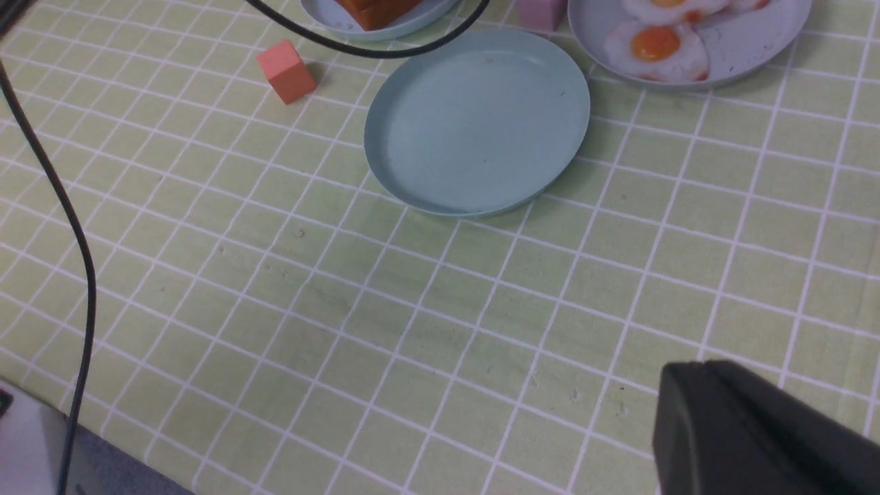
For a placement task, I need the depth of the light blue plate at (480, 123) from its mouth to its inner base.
1.3 centimeters
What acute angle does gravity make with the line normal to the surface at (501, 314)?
0°
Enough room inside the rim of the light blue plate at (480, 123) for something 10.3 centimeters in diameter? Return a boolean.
true
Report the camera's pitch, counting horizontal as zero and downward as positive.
58°
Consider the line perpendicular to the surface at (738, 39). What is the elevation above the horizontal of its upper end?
89°
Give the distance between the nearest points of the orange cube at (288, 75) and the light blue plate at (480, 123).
7.7 centimeters
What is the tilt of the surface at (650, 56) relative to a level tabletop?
9°
